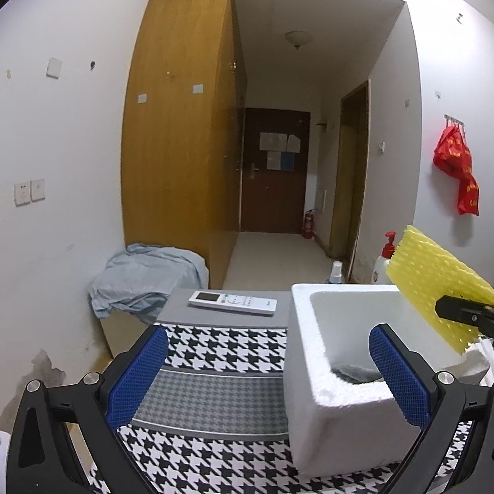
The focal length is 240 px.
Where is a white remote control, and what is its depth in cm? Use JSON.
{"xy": [205, 300], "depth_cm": 52.4}
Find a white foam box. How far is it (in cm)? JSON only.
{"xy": [344, 428], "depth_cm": 13.7}
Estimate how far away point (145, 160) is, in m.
1.269
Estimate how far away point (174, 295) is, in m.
0.561
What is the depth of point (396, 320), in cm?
29.0
